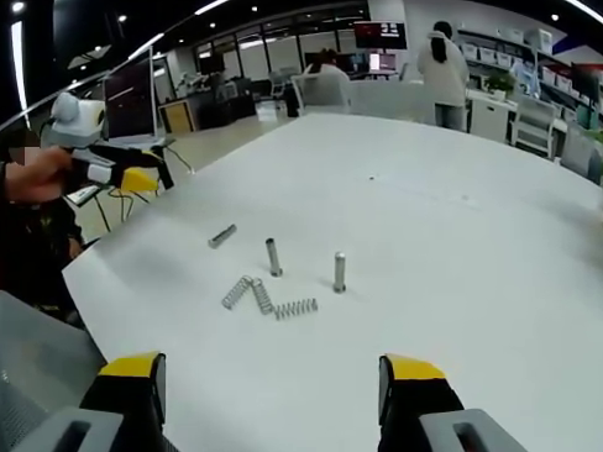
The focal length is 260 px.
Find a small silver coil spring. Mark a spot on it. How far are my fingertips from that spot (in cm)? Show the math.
Where the fingertips would meet: pixel (275, 363), depth ~ 12.5 cm
Small silver coil spring: pixel (245, 283), depth ~ 36.0 cm
Ahead = object depth - fingertip depth = 36.0 - 12.5 = 23.5 cm
Right of the fingertips ~ -3.5 cm
Down from the fingertips ~ -0.8 cm
Distance = sqrt(ahead**2 + right**2 + down**2) = sqrt(23.5**2 + (-3.5)**2 + (-0.8)**2) = 23.8 cm
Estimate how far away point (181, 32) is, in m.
4.308
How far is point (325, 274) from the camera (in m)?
0.347
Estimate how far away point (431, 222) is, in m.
0.385
